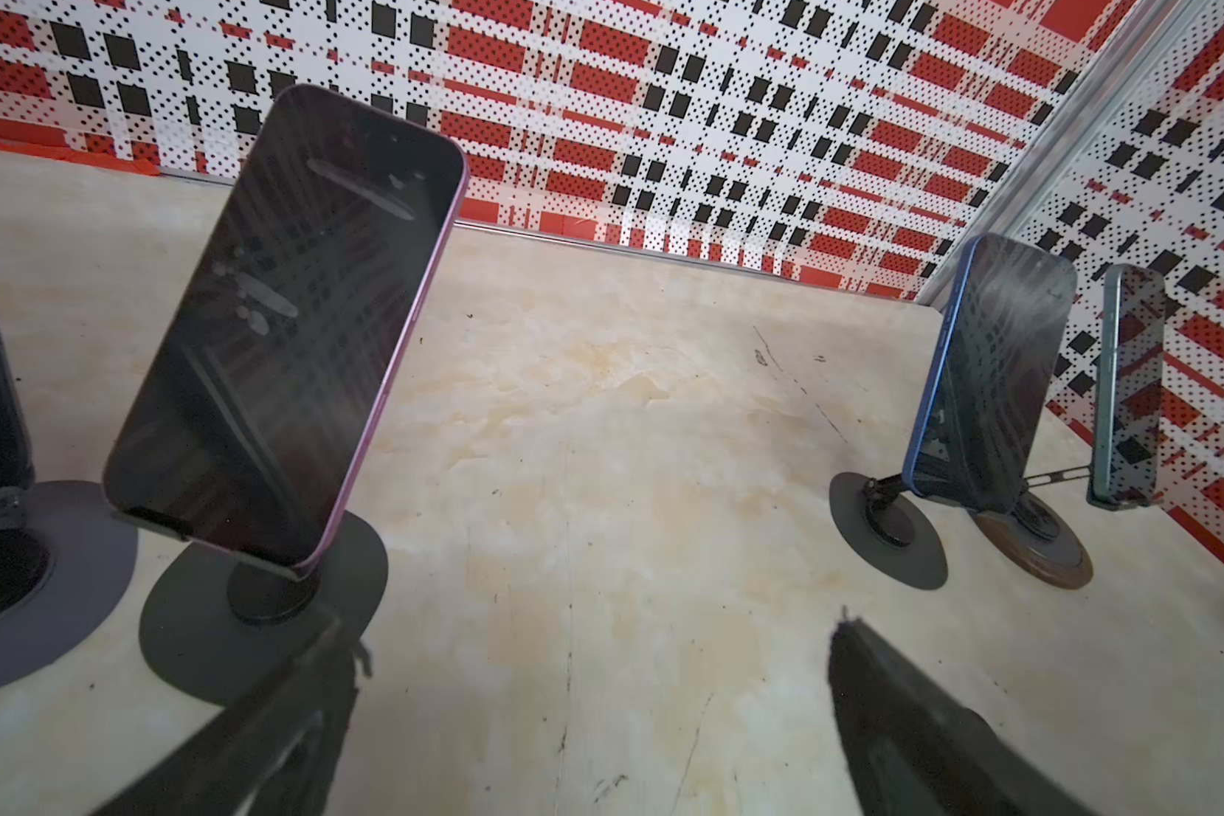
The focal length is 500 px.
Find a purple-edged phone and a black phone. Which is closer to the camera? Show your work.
Purple-edged phone: pixel (250, 423), depth ~ 16.2 cm
Black phone: pixel (1135, 294), depth ~ 33.3 cm
Comparison: 16.2 < 33.3
Closer to the camera: purple-edged phone
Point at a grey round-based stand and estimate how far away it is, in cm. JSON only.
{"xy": [210, 651], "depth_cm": 18.8}
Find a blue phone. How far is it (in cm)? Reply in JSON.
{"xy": [1012, 291], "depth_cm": 29.1}
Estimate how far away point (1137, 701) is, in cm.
30.0
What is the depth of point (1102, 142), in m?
0.584
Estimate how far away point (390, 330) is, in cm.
17.0
